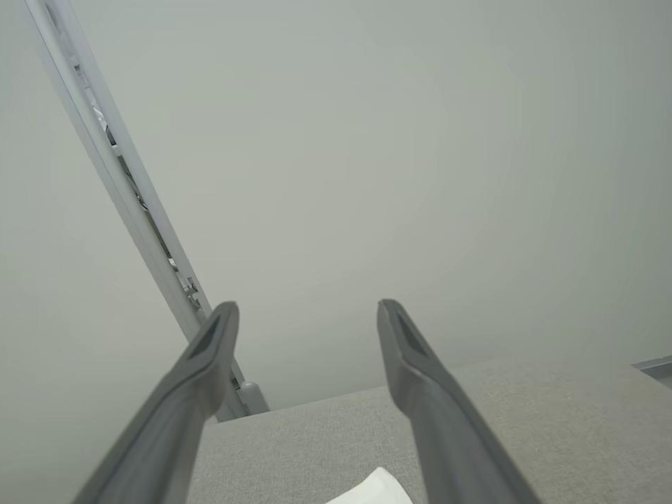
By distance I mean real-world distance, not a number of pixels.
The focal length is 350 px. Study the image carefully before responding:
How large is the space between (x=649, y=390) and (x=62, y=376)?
972 millimetres

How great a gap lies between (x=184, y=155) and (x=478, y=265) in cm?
54.0

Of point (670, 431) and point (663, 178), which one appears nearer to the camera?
point (670, 431)

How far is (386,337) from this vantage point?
95mm

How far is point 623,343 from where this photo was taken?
69.5cm

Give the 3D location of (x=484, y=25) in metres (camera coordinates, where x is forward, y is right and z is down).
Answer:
(0.527, 0.208, -0.319)

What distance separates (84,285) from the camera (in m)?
0.62

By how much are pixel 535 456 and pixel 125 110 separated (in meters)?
0.69

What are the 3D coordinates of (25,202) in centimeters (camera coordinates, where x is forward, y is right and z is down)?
(56.6, -55.1, -9.0)

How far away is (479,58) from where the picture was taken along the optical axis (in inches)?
21.23

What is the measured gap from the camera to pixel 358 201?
59.9 cm

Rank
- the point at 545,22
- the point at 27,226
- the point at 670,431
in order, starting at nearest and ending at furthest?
the point at 670,431 < the point at 545,22 < the point at 27,226

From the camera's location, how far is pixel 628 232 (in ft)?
2.05

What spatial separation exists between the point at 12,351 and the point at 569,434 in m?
0.97

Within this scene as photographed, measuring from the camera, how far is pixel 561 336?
0.69m

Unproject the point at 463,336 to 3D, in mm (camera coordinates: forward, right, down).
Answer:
(685, 244, 164)

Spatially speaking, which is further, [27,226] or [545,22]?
[27,226]

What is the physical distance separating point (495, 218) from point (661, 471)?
1.377ft

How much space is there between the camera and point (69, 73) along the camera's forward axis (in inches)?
20.25

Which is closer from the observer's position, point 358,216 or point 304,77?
point 304,77

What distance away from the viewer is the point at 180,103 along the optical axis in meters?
0.54

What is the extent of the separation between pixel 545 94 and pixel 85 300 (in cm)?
86.9

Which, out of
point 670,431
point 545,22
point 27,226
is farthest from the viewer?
point 27,226
